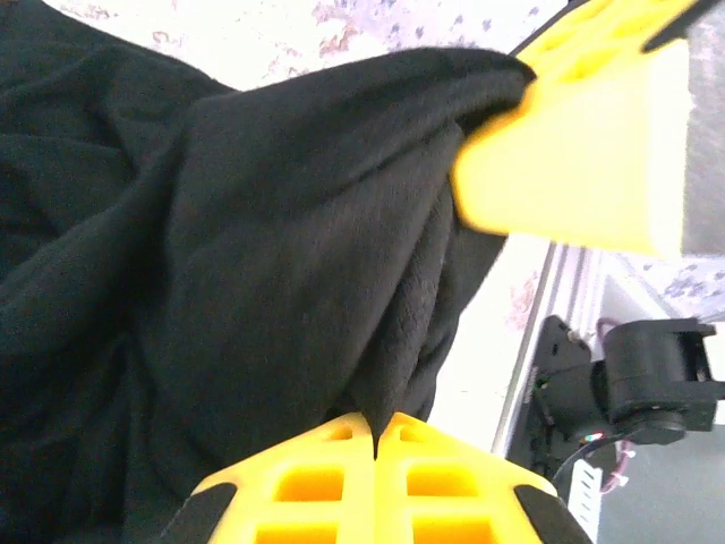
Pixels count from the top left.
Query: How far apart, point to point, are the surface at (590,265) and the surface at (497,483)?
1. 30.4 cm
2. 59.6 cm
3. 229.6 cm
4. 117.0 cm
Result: 2. 59.6 cm
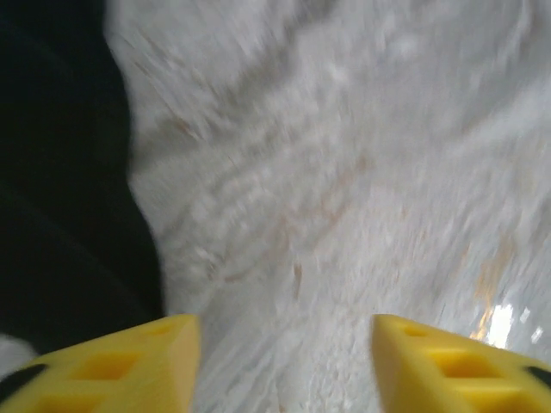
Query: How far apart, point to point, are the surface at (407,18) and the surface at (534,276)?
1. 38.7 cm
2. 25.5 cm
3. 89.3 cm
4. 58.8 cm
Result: 2. 25.5 cm
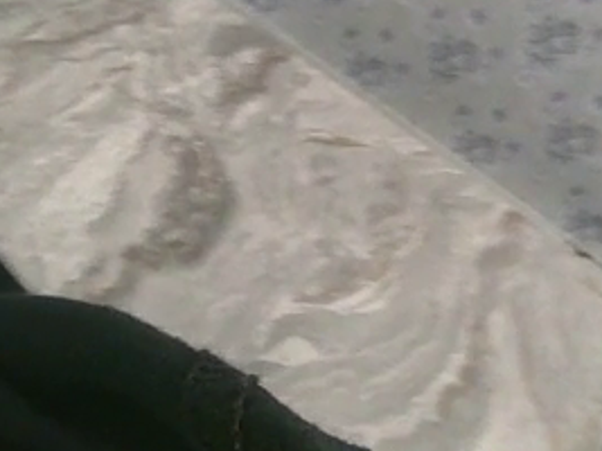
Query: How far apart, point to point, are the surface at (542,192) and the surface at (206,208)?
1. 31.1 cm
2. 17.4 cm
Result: 1. 31.1 cm
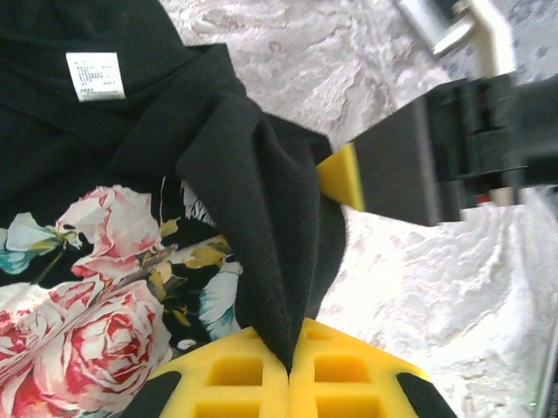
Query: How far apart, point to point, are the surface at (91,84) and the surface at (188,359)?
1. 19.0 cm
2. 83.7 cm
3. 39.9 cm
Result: 1. 19.0 cm
